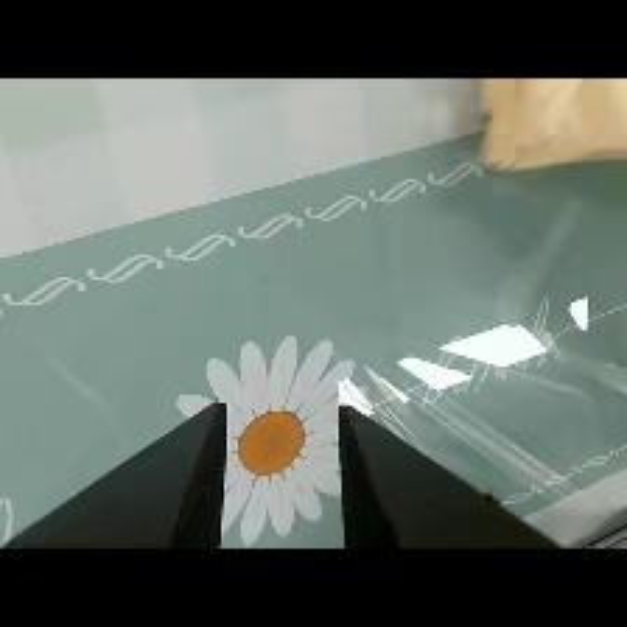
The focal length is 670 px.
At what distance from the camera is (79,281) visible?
0.935ft

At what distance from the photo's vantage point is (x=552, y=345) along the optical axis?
41.4 cm

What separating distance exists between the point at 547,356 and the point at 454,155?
0.15 metres

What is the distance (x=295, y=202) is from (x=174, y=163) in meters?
0.06

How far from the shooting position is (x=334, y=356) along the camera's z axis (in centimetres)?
35.1

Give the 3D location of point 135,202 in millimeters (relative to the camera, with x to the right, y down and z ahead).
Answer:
(-66, -51, 284)

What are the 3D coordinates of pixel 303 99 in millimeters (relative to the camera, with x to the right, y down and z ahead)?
(5, -100, 299)

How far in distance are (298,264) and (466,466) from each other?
0.18m

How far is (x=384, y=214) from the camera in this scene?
33.5cm

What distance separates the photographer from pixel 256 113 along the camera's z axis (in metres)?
0.29

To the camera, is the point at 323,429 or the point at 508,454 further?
the point at 508,454

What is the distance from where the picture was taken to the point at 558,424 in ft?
1.44

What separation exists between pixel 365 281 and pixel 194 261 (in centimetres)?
9.1

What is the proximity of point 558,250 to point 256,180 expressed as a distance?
193 mm

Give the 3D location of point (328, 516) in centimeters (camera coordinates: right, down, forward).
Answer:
(2.1, 11.0, 38.4)

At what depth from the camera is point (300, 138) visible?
304 millimetres

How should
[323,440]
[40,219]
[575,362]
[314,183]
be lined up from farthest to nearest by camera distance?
[575,362]
[323,440]
[314,183]
[40,219]

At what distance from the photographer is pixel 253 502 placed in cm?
35.9

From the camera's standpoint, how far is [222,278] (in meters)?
0.31

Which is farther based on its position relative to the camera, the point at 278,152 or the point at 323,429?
the point at 323,429

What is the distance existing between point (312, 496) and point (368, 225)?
0.15 meters

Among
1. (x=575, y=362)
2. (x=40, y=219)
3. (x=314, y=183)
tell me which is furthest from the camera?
(x=575, y=362)
